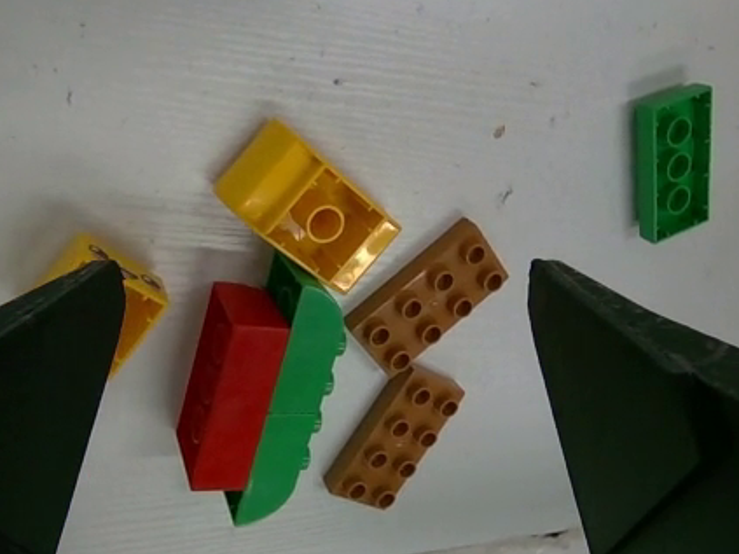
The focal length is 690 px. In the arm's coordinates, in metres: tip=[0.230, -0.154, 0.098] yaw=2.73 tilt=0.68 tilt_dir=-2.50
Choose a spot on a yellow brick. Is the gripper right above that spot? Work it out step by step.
Yellow brick: at (304, 207)
Spot straight below the gripper: (241, 185)
Offset right in the picture ≈ 0.019 m
Offset up in the picture ≈ -0.008 m
Picture right, in the arm's axes = (cos(yaw), sin(yaw)) = (cos(2.73), sin(2.73)) = (-0.916, 0.400)
Picture up, in the arm's axes = (-sin(yaw), cos(yaw)) = (-0.400, -0.916)
Move = offset right × picture right + offset up × picture up = 0.019 × (-0.916, 0.400) + (-0.008) × (-0.400, -0.916) = (-0.014, 0.015) m
Goal = tip + move = (0.230, -0.154) + (-0.014, 0.015) = (0.216, -0.139) m
Length of the move = √((-0.014)² + 0.015²) = 0.021 m
Lined up (within 0.02 m)? 0.021 ≥ 0.02, so no
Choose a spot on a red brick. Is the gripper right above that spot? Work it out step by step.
Red brick: at (234, 383)
Spot straight below the gripper: (241, 185)
Offset right in the picture ≈ -0.009 m
Offset up in the picture ≈ -0.061 m
Picture right, in the arm's axes = (cos(yaw), sin(yaw)) = (cos(2.73), sin(2.73)) = (-0.916, 0.400)
Picture up, in the arm's axes = (-sin(yaw), cos(yaw)) = (-0.400, -0.916)
Move = offset right × picture right + offset up × picture up = -0.009 × (-0.916, 0.400) + (-0.061) × (-0.400, -0.916) = (0.033, 0.052) m
Goal = tip + move = (0.230, -0.154) + (0.033, 0.052) = (0.263, -0.102) m
Length of the move = √(0.033² + 0.052²) = 0.062 m
Lined up (within 0.02 m)? 0.062 ≥ 0.02, so no
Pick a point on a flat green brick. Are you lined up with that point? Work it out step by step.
Flat green brick: at (673, 161)
Spot straight below the gripper: (241, 185)
Offset right in the picture ≈ 0.190 m
Offset up in the picture ≈ -0.014 m, after correcting for the viewing angle (in raw pixels, the point is above the landing spot)
Picture right, in the arm's axes = (cos(yaw), sin(yaw)) = (cos(2.73), sin(2.73)) = (-0.916, 0.400)
Picture up, in the arm's axes = (-sin(yaw), cos(yaw)) = (-0.400, -0.916)
Move = offset right × picture right + offset up × picture up = 0.190 × (-0.916, 0.400) + (-0.014) × (-0.400, -0.916) = (-0.168, 0.089) m
Goal = tip + move = (0.230, -0.154) + (-0.168, 0.089) = (0.062, -0.065) m
Length of the move = √((-0.168)² + 0.089²) = 0.190 m
Lined up (within 0.02 m)? 0.190 ≥ 0.02, so no
